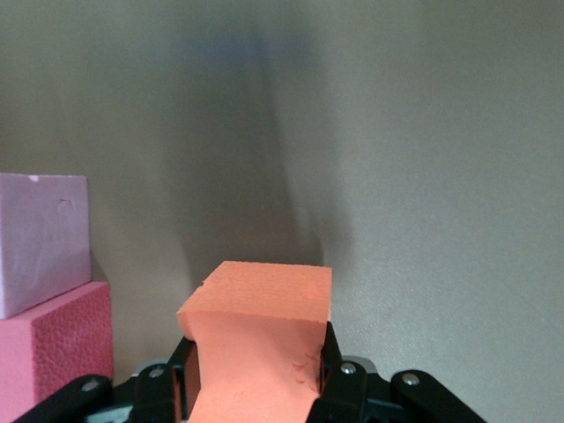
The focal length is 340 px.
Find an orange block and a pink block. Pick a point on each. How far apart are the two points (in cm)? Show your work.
Orange block: at (256, 319), depth ≈ 12.6 cm
Pink block: at (44, 209), depth ≈ 16.7 cm
Difference across the image ≈ 11.6 cm
Depth difference = 16.7 - 12.6 = 4.1 cm
Total distance = √(difference across the image² + depth difference²) = √(11.6² + 4.1²) = 12.3 cm
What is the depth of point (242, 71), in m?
0.19
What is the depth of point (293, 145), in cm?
19.1
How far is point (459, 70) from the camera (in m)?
0.18
